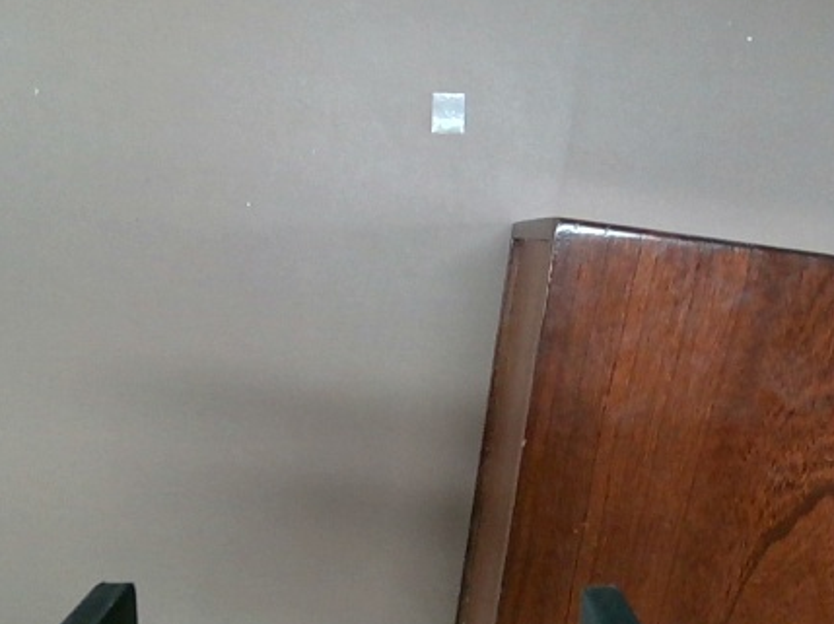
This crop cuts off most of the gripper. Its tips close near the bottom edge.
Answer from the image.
Tell me the sideways offset of the box at x=751, y=486 relative to the end effector. Report lengths in centimetres. Return JSON. Positive means right.
Answer:
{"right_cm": 18.3}
From where this photo was taken, how far away is the box at x=751, y=486 (centimetres)? Return JSON.
Answer:
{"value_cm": 37.6}
